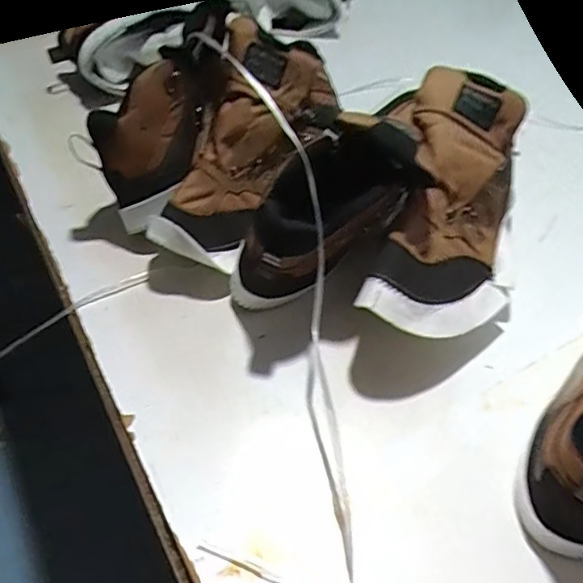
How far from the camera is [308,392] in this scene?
425mm

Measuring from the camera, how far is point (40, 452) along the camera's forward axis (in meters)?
1.292

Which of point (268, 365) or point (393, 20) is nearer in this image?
point (268, 365)

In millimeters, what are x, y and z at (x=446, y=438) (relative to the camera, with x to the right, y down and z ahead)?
(115, 109, 406)

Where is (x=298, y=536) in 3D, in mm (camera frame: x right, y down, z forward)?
(4, 156, 351)

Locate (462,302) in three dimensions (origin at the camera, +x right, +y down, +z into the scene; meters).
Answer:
(0.138, 0.009, 0.444)

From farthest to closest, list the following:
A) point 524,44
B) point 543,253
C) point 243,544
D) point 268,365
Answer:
1. point 524,44
2. point 543,253
3. point 268,365
4. point 243,544

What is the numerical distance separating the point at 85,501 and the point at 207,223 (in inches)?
43.92

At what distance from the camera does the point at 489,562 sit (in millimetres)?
344

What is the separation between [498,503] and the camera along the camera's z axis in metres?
0.371

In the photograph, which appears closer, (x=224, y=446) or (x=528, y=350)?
(x=224, y=446)

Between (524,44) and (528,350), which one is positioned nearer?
(528,350)

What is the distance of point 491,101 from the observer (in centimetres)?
47.0

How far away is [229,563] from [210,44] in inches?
16.60

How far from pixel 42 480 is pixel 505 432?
122.7 centimetres

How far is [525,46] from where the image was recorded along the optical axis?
47.67 inches

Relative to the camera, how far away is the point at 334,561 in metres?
0.341

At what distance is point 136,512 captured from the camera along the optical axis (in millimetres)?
1403

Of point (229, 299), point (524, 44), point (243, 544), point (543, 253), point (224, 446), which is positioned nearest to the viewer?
point (243, 544)

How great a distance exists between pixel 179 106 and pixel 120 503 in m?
1.167

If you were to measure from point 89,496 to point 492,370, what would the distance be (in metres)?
1.205

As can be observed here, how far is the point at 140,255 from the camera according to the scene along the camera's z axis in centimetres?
55.3

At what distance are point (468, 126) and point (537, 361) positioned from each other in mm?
205
